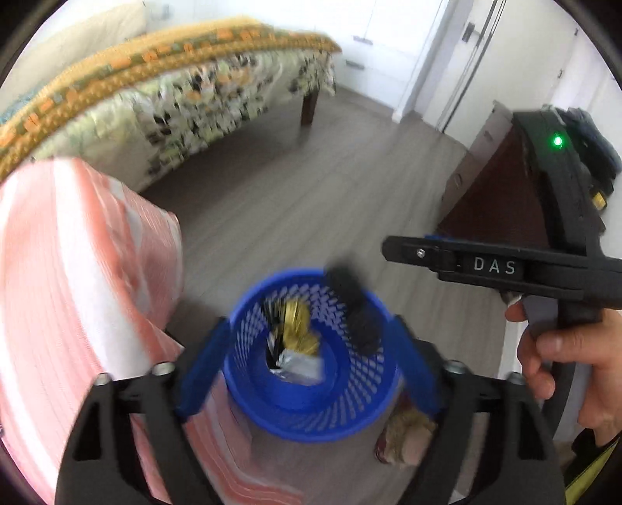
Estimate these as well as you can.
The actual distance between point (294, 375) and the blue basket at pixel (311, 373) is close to 3.7 cm.
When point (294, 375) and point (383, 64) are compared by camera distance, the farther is point (383, 64).
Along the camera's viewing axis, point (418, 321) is 65.0 cm out.
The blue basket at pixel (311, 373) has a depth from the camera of 45.6 cm.
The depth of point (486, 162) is 50.3 cm.
